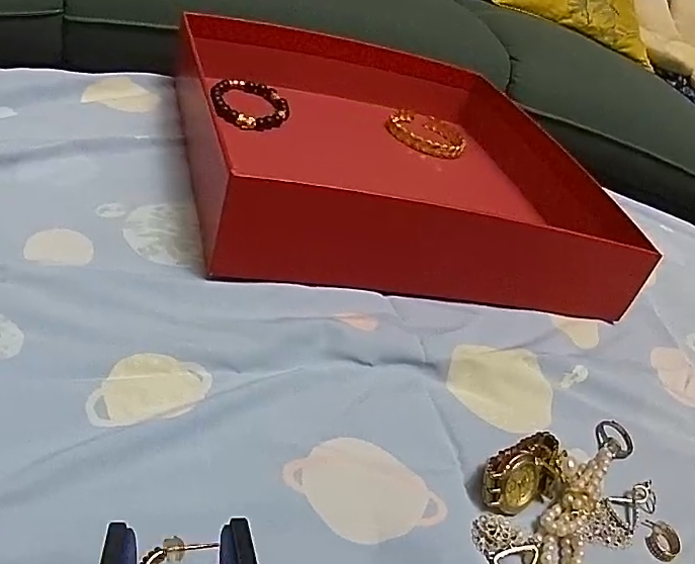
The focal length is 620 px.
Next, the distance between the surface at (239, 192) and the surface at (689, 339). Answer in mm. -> 307 mm
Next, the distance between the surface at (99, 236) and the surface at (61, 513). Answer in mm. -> 137 mm
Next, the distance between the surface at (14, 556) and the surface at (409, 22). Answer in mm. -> 969 mm
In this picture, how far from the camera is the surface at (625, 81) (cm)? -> Approximately 112.5 cm.
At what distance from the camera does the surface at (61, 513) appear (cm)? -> The depth is 15.1 cm.
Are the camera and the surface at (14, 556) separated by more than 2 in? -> Yes
